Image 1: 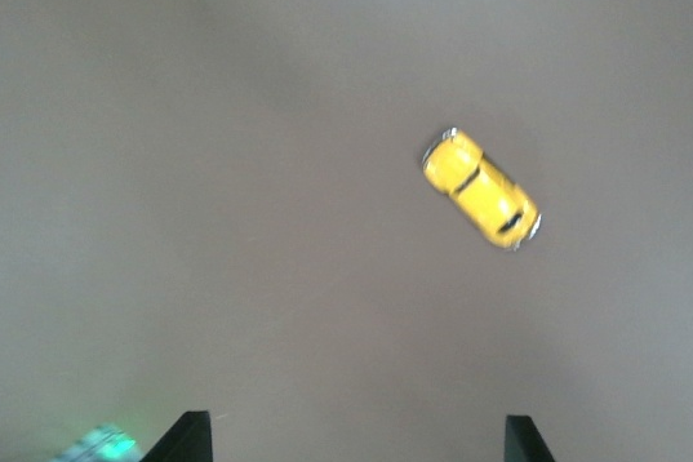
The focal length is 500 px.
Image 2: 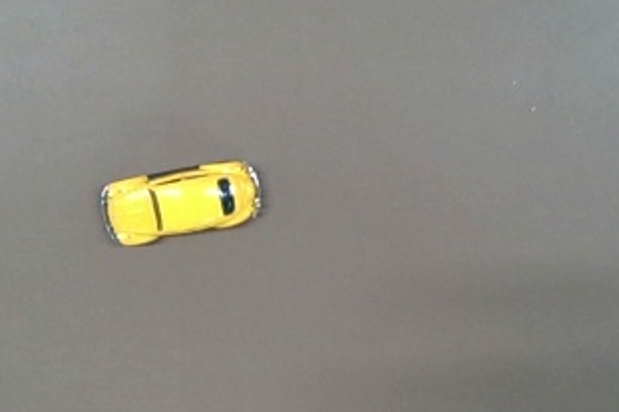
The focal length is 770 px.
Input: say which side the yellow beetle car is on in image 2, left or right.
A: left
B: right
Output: A: left
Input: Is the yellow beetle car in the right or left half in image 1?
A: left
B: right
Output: B: right
